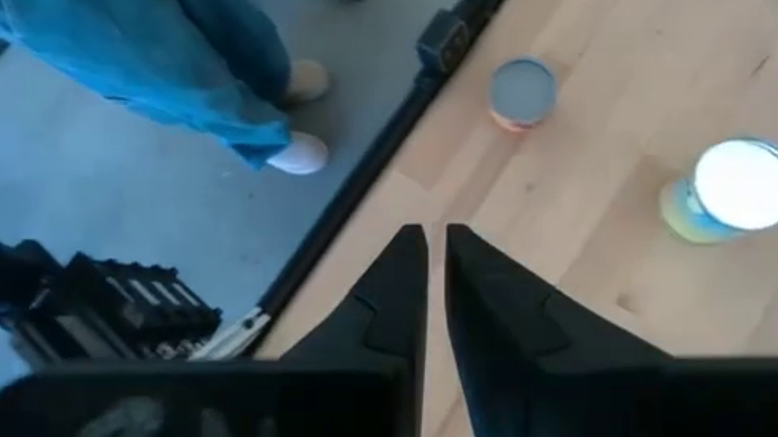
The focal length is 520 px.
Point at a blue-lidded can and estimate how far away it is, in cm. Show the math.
Location: (734, 200)
Endpoints: (716, 144), (742, 233)
Size in the image = √((742 - 716)² + (233 - 144)²) = 93 px
Physical size ≈ 6.4 cm
Depth = focal length · physical size / size in the image = 520 · 6.4 / 93 = 35.8 cm
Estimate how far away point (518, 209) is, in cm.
48.0
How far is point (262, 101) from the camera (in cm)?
127.9
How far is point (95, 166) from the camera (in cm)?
158.6
